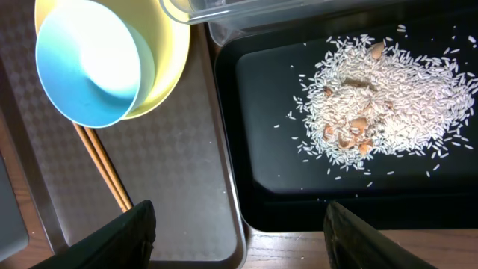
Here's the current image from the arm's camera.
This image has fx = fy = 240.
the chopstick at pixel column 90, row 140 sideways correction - Left by 8 inches
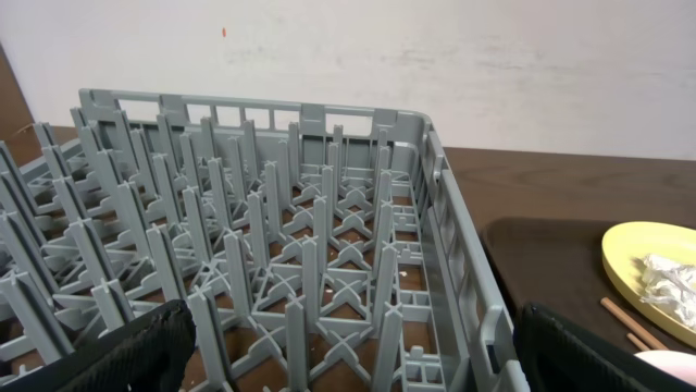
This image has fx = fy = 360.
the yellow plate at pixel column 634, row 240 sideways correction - Right by 12 inches
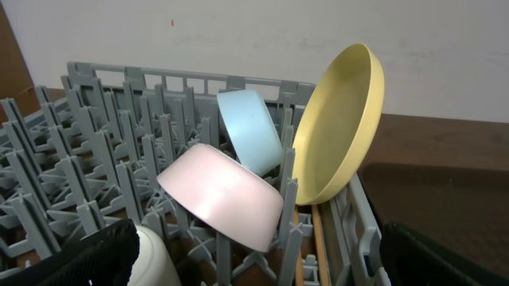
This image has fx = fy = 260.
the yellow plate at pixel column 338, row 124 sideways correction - Right by 4 inches
